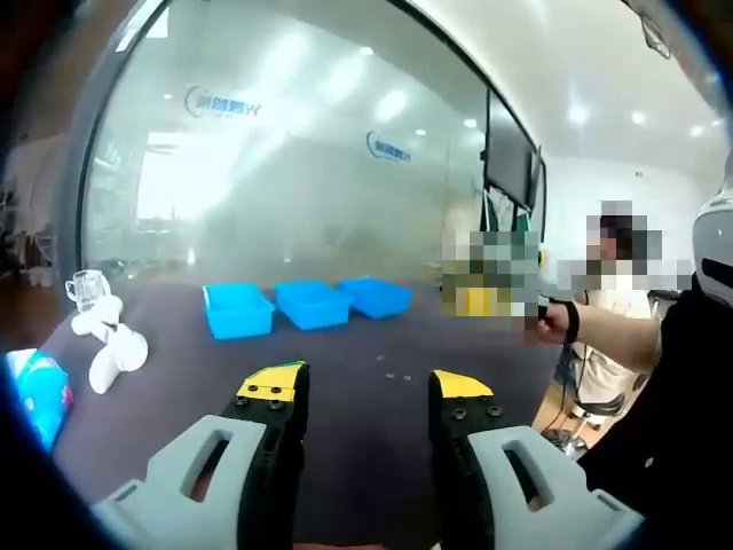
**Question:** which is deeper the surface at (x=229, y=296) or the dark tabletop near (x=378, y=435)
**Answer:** the surface at (x=229, y=296)

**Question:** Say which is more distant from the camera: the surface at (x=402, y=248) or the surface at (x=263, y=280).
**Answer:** the surface at (x=402, y=248)

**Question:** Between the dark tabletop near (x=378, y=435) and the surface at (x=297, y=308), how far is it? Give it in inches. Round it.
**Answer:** ~11 inches

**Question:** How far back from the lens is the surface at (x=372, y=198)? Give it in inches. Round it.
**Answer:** ~35 inches

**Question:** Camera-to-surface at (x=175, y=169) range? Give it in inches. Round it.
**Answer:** ~17 inches

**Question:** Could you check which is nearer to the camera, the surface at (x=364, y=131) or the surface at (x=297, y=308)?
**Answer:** the surface at (x=297, y=308)

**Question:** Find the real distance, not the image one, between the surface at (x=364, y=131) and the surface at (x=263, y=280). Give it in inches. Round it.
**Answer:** ~25 inches

